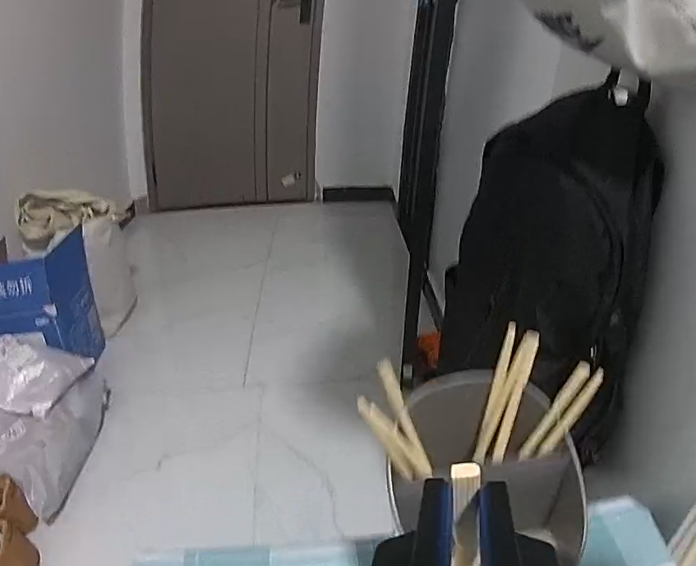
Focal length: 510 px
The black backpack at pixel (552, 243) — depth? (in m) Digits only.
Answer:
0.417
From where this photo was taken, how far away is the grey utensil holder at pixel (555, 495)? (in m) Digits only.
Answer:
0.268
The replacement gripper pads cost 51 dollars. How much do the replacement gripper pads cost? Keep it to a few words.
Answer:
51 dollars
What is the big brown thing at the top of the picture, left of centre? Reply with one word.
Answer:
Door
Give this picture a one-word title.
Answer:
Sticks
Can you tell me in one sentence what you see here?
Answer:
I see my gripper holding a light wooden stick over a grey container with more sticks in it, in a room with a pale tiled floor, bags along the walls and a closed brown door at the back.
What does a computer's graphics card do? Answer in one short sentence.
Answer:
It produces the images shown on the screen.
